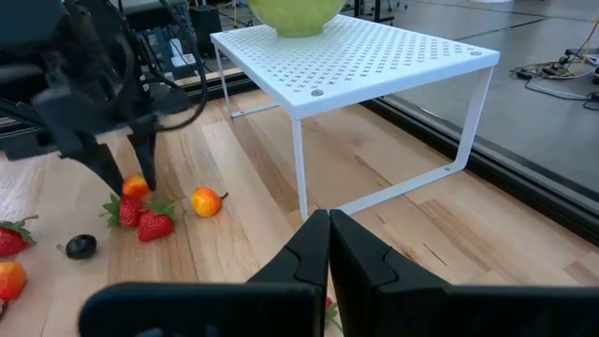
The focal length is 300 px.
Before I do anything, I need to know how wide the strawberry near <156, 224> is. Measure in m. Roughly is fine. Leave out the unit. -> 0.03
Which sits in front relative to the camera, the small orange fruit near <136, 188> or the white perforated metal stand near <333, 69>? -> white perforated metal stand
